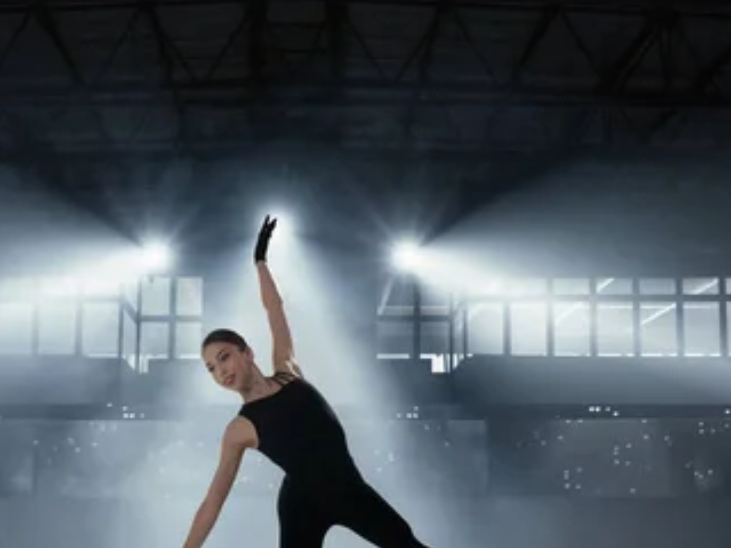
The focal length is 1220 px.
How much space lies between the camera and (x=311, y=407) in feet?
19.1

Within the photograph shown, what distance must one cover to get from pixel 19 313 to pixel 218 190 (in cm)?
979

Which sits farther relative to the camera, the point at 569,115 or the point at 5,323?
the point at 5,323

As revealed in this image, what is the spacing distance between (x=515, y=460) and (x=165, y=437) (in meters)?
4.86

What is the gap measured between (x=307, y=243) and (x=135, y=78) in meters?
4.30

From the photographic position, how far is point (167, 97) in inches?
524

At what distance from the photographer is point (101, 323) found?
103 feet

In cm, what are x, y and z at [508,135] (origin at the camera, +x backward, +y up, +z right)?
(-1745, 196, 202)

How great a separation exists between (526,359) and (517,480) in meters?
6.63

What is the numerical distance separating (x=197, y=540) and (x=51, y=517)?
28.8 feet

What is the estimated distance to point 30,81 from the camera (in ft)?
47.6

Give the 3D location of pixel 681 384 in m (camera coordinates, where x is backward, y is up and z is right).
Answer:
(-22.63, -2.03, 5.78)

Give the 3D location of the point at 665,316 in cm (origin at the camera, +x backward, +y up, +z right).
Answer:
(-3087, -106, 748)

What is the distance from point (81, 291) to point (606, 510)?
13698 mm

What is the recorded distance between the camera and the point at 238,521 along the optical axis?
45.1 ft

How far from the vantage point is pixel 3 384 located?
899 inches

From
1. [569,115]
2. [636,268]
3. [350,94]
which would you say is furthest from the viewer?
[636,268]

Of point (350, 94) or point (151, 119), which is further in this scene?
point (151, 119)

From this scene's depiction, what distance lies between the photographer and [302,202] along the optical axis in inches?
624

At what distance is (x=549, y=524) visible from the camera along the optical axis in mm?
14177

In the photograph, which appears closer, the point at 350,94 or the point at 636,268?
the point at 350,94

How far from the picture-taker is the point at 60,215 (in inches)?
710

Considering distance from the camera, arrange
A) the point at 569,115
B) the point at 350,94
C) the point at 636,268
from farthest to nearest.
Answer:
the point at 636,268 > the point at 569,115 > the point at 350,94
